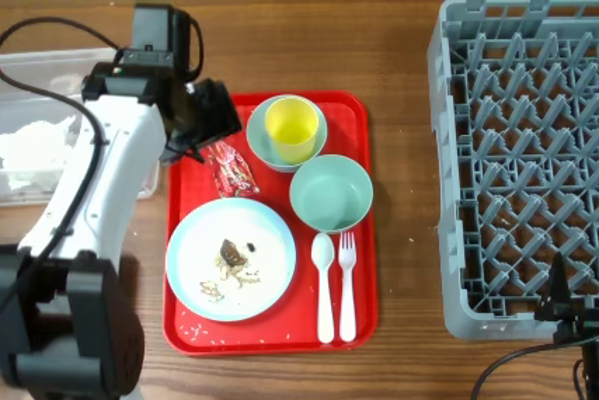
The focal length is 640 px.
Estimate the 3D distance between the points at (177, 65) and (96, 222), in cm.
24.8
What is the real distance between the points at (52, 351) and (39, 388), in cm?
3.3
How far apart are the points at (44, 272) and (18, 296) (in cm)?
2.9
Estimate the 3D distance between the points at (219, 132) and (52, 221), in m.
0.31
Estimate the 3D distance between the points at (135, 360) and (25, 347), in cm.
8.1
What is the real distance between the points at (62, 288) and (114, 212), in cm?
6.9
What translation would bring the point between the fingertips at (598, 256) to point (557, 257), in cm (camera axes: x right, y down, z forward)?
-5.1, 0.2, -1.1
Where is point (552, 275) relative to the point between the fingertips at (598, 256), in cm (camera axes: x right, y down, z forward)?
-5.5, 2.3, -0.3
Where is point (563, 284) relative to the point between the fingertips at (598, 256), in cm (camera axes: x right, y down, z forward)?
-5.4, 3.1, -3.9
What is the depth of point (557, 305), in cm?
68.7
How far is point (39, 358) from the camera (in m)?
0.48
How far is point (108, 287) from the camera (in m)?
0.45
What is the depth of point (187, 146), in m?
0.76
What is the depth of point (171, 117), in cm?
61.1
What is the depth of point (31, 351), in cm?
46.8
